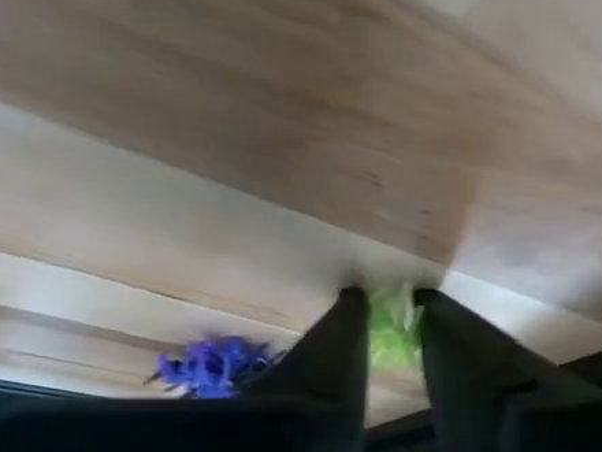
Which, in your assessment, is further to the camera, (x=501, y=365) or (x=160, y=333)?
(x=160, y=333)

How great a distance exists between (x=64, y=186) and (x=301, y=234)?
0.044 metres

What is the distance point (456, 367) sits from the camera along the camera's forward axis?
0.074m

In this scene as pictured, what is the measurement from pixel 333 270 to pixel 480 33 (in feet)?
0.197

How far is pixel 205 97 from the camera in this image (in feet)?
0.211

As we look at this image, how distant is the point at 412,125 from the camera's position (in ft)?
0.204

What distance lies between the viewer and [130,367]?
0.176 metres

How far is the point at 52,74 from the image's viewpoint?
6.6 centimetres

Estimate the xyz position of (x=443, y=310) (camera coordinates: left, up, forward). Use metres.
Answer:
(-0.029, -0.017, 0.086)

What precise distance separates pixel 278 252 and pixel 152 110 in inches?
1.57

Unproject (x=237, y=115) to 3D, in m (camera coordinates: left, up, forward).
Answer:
(0.009, 0.016, 0.066)

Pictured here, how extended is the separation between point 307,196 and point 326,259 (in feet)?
0.068

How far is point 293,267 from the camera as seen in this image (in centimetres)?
10.0

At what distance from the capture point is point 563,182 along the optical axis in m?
0.066

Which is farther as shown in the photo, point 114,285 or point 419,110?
point 114,285

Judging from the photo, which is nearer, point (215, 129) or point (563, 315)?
point (215, 129)

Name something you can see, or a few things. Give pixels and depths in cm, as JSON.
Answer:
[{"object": "purple trinket", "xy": [208, 363], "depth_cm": 14.5}, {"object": "tiny lime green trinket", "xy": [391, 323], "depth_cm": 10.7}]

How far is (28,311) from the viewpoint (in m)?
0.140
